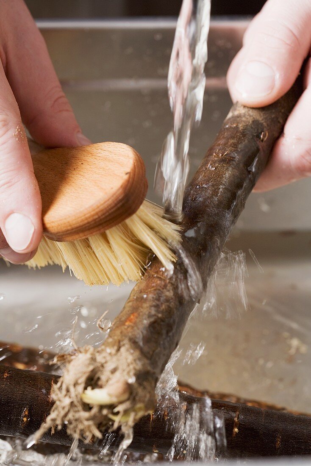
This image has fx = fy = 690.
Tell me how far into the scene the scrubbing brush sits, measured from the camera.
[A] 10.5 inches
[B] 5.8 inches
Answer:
A
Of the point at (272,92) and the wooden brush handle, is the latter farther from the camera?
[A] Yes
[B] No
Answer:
B
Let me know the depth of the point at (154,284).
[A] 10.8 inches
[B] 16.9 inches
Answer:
A
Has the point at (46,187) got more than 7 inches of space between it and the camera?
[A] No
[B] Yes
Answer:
B
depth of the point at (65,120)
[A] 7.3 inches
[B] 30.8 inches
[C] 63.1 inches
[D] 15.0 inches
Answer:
D
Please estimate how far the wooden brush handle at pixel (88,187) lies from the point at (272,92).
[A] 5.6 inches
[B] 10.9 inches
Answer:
A
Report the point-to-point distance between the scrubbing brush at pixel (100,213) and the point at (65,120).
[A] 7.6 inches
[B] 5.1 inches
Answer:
B
